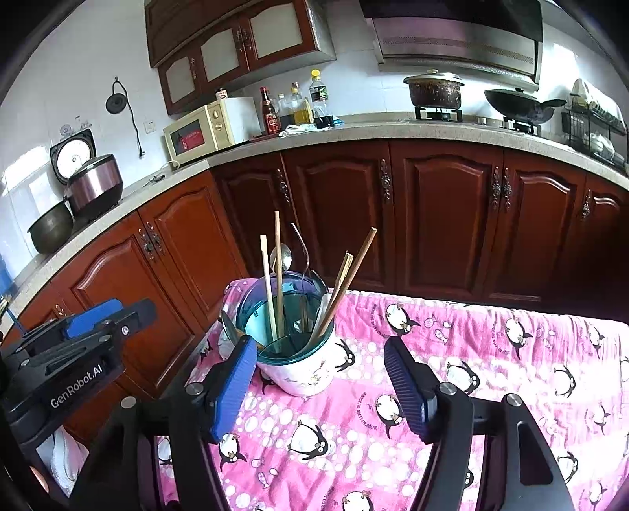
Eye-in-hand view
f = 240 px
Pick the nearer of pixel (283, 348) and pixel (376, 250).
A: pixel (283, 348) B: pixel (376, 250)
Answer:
A: pixel (283, 348)
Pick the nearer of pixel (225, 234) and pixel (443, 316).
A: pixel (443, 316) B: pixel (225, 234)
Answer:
A: pixel (443, 316)
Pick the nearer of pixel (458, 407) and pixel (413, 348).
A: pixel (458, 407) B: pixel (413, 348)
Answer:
A: pixel (458, 407)
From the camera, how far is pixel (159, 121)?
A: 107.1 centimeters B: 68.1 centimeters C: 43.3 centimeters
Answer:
A: 107.1 centimeters
